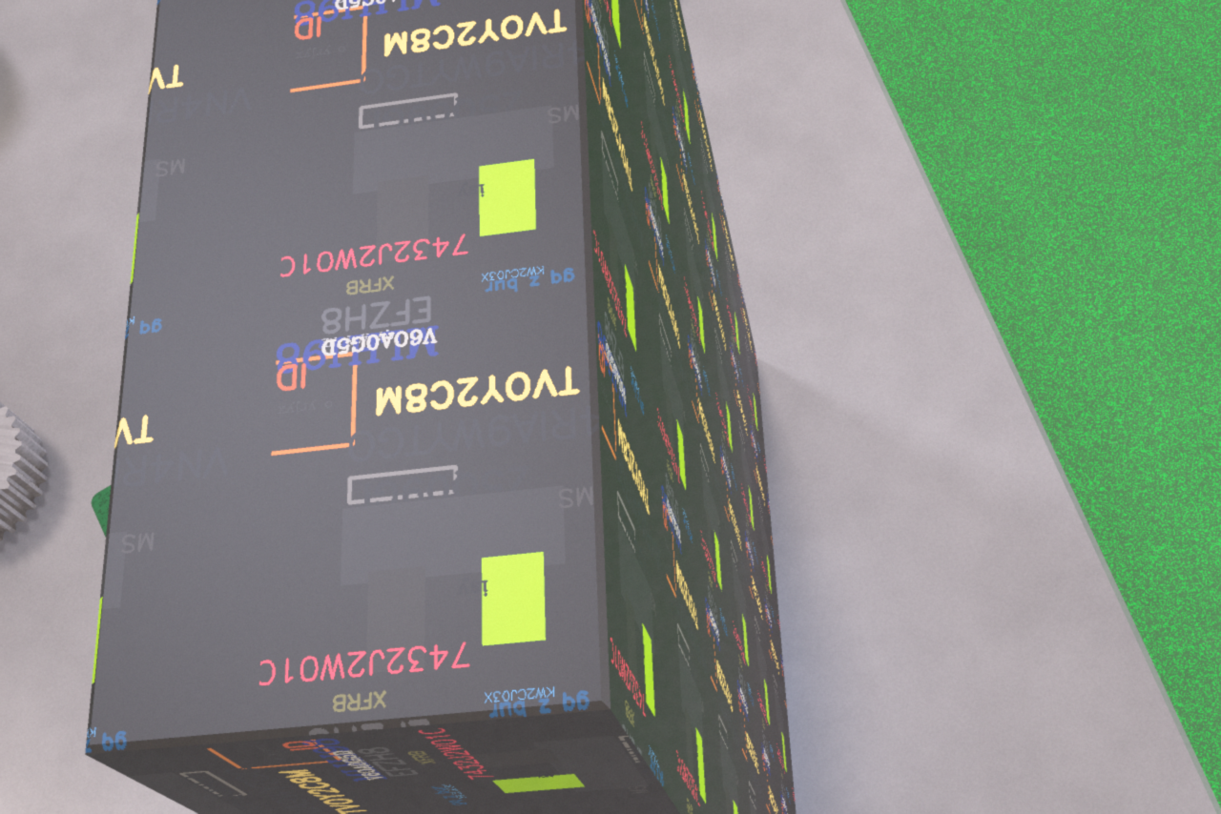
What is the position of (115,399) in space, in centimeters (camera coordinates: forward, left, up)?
(57.5, 16.8, 0.2)

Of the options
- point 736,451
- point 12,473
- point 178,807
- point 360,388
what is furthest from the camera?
point 12,473

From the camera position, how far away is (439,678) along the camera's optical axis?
17.8cm

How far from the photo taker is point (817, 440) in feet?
1.719

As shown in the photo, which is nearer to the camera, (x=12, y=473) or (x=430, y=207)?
(x=430, y=207)

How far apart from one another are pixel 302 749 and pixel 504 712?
0.025 metres

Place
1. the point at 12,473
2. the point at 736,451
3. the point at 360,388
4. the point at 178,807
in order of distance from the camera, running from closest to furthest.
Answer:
the point at 360,388 → the point at 736,451 → the point at 178,807 → the point at 12,473

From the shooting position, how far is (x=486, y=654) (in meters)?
0.178

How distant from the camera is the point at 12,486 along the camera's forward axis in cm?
55.0

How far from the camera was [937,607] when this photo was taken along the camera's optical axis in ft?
1.625

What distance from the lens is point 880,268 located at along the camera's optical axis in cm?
54.6

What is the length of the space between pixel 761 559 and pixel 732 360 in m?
0.060

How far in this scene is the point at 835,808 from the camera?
47.6 cm

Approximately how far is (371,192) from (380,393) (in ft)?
0.090

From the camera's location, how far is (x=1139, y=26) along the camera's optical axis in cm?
148.2

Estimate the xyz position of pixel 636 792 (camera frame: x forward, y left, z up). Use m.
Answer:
(0.209, -0.003, -0.048)

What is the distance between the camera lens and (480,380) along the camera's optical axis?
0.631 ft

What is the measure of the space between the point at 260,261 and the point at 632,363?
5.1cm

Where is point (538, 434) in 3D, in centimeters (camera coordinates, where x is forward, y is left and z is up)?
(18.8, 0.8, -0.3)

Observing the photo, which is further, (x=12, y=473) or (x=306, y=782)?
(x=12, y=473)

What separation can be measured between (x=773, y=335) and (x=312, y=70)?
33.9 centimetres

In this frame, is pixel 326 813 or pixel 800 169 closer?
pixel 326 813
